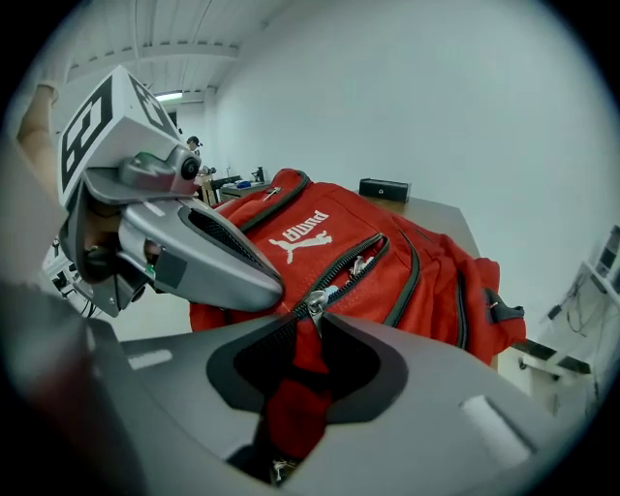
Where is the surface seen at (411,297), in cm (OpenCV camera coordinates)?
(11.2, 5.9, 14.0)

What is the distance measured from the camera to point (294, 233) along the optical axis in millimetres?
163

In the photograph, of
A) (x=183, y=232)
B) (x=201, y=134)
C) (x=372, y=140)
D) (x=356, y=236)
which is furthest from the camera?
(x=201, y=134)

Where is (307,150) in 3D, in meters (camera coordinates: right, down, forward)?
(-0.025, -0.792, 1.109)

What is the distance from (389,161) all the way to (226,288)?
95.9 cm

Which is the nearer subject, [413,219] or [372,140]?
[413,219]

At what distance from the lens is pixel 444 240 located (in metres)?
0.198

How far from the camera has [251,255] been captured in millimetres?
103

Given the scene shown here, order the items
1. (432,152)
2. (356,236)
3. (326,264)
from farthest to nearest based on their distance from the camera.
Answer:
1. (432,152)
2. (356,236)
3. (326,264)

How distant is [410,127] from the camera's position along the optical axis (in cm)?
55.3

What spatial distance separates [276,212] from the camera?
19.9 centimetres

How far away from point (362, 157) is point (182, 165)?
0.989 meters

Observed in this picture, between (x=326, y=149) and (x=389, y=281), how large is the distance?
1122mm

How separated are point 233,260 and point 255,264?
1.6 centimetres

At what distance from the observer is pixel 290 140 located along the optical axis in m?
1.197

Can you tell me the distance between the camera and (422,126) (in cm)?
50.7

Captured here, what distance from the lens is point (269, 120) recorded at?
1.268m

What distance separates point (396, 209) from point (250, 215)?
0.526m

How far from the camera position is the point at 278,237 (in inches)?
6.36

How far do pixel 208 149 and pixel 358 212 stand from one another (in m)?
4.317

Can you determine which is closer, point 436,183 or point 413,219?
point 413,219

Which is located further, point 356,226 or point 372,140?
point 372,140

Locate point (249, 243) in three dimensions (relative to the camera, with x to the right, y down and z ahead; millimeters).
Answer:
(-52, -1, 118)
